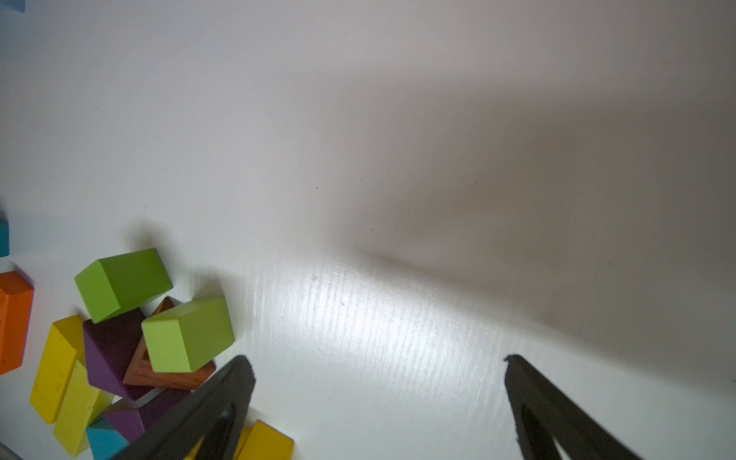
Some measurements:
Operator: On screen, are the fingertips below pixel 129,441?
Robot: no
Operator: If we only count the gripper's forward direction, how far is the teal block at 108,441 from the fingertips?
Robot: ~4.4 centimetres
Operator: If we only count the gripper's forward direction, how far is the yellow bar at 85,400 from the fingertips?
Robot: ~5.8 centimetres
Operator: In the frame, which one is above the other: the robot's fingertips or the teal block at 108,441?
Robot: the robot's fingertips
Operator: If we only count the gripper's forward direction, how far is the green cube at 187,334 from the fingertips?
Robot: ~3.8 centimetres
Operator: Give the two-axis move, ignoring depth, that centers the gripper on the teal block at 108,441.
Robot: left 20.1 centimetres, down 13.7 centimetres
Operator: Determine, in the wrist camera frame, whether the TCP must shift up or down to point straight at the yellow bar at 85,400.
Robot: down
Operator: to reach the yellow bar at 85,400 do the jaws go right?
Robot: no
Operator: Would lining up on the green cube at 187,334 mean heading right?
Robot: no
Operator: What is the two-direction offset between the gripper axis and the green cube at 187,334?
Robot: left 10.1 centimetres, down 2.4 centimetres
